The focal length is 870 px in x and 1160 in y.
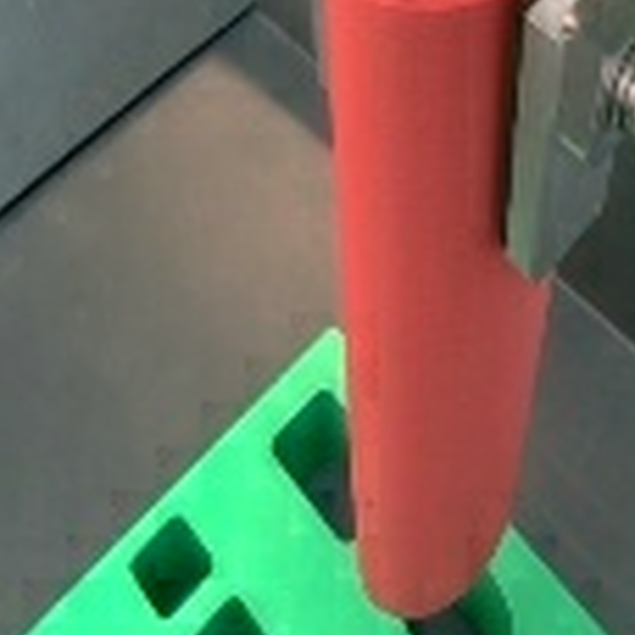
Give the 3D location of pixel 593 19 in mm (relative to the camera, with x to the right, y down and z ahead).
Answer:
(33, -27, 101)

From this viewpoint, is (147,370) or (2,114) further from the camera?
(2,114)

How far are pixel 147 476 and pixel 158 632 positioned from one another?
0.322 ft

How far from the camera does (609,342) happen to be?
457mm

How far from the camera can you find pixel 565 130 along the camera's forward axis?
0.11 metres

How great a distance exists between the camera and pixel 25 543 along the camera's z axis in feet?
1.42

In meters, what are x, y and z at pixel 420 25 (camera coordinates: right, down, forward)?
(0.013, -0.027, 0.106)

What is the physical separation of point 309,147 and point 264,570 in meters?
0.23

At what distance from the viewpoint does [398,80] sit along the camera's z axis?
0.371 feet

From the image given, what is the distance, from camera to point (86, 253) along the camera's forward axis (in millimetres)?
512

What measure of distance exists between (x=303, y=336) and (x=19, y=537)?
0.519ft

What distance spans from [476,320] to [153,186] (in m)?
0.41

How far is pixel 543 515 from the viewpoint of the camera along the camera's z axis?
1.361 ft

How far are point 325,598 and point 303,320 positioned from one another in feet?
0.49

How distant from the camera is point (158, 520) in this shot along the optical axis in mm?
376

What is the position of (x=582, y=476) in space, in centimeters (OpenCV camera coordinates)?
(13.2, 5.9, 42.2)

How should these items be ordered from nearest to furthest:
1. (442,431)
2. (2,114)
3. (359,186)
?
(359,186), (442,431), (2,114)

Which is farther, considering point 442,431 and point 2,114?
point 2,114

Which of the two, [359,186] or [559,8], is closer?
[559,8]

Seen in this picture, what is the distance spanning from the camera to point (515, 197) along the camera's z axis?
0.408 feet

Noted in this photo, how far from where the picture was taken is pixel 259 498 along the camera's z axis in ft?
1.24

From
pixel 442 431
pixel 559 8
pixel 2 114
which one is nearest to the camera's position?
pixel 559 8

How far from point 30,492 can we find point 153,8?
0.810ft
